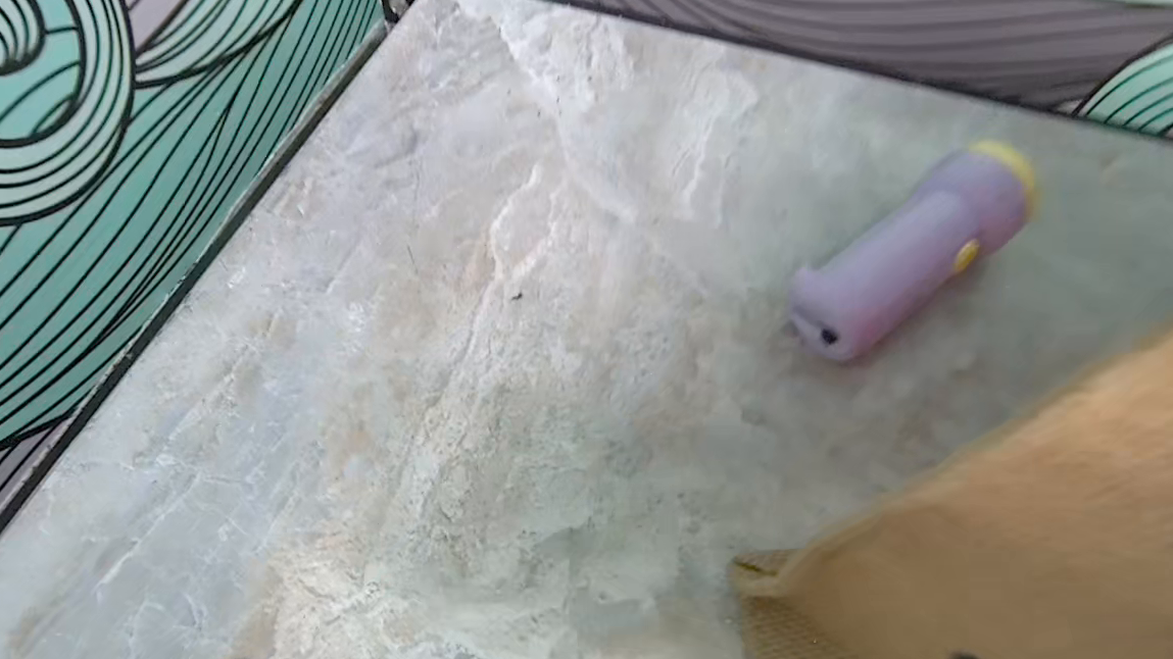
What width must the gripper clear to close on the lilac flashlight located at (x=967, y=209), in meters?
About 0.035 m
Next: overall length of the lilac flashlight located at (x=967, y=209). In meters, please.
About 0.127 m
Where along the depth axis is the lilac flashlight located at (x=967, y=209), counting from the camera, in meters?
About 0.298 m
